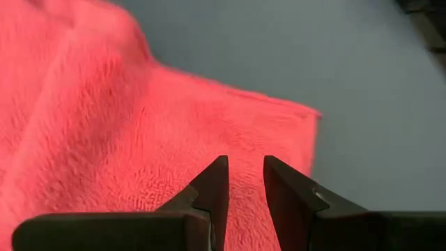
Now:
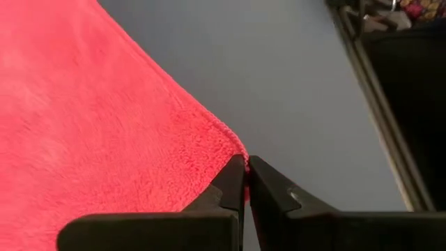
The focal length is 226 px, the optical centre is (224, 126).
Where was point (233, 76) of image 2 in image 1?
[328, 121]
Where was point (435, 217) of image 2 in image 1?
on the gripper
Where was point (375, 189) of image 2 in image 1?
out of view
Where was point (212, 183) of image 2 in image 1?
on the gripper
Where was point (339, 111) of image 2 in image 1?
out of view
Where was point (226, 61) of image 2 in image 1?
[316, 102]
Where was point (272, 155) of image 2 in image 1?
hidden
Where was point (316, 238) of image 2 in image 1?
on the gripper
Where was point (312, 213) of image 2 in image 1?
on the gripper
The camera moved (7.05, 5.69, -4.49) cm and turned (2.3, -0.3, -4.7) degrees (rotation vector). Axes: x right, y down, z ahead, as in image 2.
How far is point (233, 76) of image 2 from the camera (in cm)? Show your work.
Same point in image 1: (328, 121)
Lens distortion: small
With the camera's turn undone = (328, 121) rotated by (-2.3, 0.3, 4.7) degrees = (329, 139)
Parallax in x = 329 - 233 = 96 px
Pixels from centre = 329 - 224 = 105 px
Depth = (focal length * move right - pixels from centre * move ahead) / parallax = (226 * 7.05 - 105 * (-4.49)) / 96 = (1593.3 - (-471.45)) / 96 = 2064.75 / 96 = 21.5 cm
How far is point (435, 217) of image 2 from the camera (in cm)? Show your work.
Same point in image 1: it moves with the camera, so can't triangulate
Depth by eye ~ 3.5 cm
